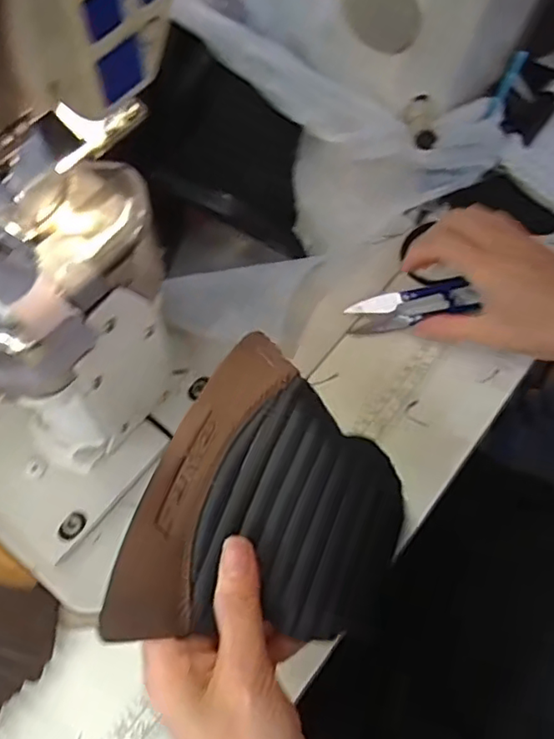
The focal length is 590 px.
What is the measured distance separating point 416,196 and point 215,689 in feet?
1.144

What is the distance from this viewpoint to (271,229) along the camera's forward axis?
0.380 m

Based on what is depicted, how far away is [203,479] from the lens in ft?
0.932

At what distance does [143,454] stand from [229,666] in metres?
0.162

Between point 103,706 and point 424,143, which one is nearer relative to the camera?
point 103,706

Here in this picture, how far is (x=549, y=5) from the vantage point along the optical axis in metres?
0.530

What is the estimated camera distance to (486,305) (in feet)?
1.175

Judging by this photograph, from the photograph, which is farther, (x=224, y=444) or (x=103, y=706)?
(x=103, y=706)

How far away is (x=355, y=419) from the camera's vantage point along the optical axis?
0.395m

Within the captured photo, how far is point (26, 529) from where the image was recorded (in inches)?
13.79

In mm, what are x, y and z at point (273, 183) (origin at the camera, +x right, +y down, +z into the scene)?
(-3, -135, 432)

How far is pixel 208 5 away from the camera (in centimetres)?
34.1

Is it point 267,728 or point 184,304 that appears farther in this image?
point 184,304

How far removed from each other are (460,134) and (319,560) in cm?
31.1

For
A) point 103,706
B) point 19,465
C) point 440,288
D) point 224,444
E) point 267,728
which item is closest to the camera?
point 267,728

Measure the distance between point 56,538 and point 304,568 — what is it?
16.0cm

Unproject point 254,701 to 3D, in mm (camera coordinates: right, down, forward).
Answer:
(-9, 132, 237)

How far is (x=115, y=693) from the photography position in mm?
328

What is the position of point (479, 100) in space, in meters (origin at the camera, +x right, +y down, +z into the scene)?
(0.144, -0.192, 0.422)

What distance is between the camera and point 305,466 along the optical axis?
28.8 centimetres

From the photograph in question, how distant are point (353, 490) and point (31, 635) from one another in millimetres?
200

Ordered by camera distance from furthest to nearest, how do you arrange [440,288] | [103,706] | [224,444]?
1. [440,288]
2. [103,706]
3. [224,444]

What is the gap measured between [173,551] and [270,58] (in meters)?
0.292
